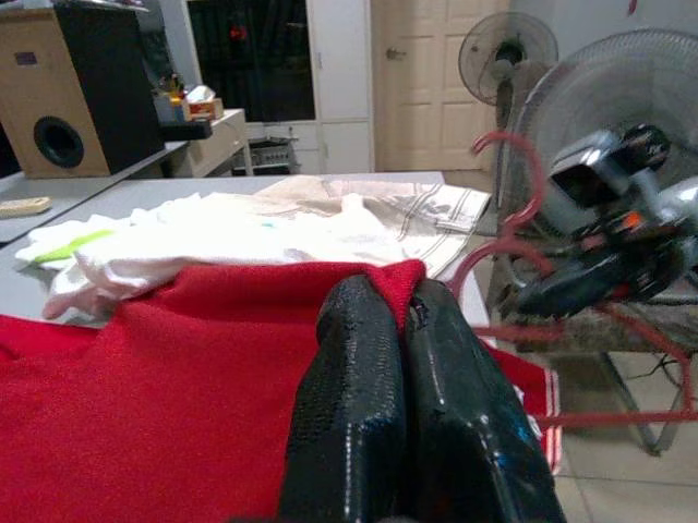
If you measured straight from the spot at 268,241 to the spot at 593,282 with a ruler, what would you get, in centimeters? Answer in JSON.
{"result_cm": 32.1}
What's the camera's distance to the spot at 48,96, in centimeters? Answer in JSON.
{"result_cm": 91.7}
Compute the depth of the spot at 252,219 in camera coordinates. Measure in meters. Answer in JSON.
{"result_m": 0.574}
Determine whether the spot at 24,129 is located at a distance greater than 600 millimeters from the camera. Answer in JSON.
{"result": true}
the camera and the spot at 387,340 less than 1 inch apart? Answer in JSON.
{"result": false}
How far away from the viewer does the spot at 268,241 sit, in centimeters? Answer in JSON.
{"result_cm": 48.8}
